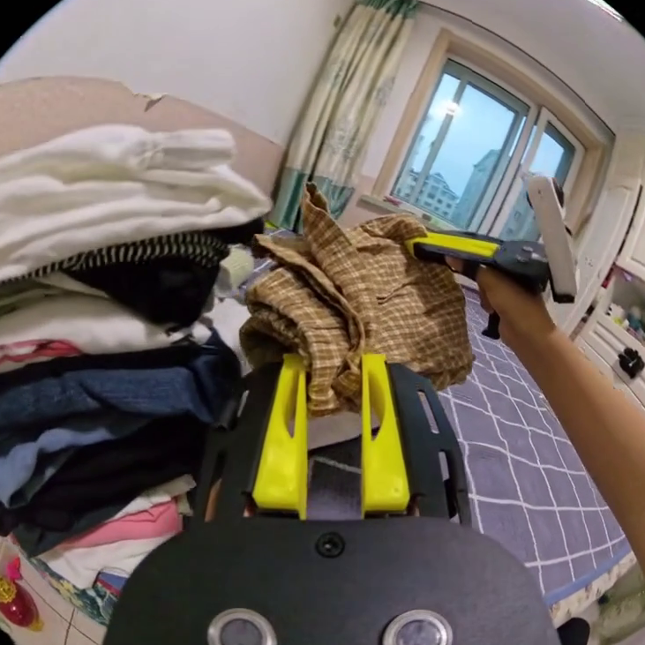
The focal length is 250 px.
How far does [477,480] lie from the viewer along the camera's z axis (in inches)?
15.40

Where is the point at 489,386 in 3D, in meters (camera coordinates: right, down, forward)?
(0.602, 0.219, 0.751)

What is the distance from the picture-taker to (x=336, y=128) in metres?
1.279

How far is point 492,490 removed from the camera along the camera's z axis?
377 mm

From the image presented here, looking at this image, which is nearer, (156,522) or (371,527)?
(371,527)

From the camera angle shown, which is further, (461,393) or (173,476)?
(461,393)

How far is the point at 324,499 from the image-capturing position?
0.967ft

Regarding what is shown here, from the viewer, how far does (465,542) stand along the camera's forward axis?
1.44 inches

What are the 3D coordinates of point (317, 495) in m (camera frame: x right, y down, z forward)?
(-0.010, 0.243, 0.298)

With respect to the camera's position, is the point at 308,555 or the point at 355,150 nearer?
the point at 308,555

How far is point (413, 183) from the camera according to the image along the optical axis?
5.786 feet

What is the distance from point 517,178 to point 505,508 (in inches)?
90.64

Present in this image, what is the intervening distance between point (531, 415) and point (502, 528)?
1.902ft

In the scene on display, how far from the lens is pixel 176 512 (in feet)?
0.660

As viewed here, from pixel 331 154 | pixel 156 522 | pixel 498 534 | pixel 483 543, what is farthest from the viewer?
pixel 331 154

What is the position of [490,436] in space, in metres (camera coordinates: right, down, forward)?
(0.452, 0.295, 0.526)

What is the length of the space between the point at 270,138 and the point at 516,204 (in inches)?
76.02

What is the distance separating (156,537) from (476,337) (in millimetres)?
1365

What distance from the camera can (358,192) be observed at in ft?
5.397

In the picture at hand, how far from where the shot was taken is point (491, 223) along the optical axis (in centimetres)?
170.5

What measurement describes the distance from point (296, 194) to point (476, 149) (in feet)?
5.064

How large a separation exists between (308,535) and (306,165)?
5.632ft

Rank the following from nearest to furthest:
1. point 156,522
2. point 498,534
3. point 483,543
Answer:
point 483,543, point 156,522, point 498,534
